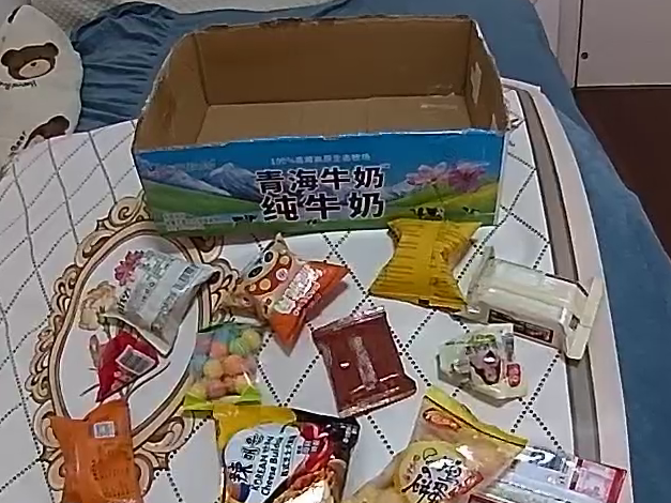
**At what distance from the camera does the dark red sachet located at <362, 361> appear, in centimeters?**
48.8 cm

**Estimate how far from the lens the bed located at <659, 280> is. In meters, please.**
0.513 m

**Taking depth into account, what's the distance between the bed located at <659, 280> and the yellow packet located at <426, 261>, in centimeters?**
19.6 cm

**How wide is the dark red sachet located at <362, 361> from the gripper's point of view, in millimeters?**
56 mm

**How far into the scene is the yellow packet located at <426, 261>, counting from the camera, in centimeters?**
51.3 cm

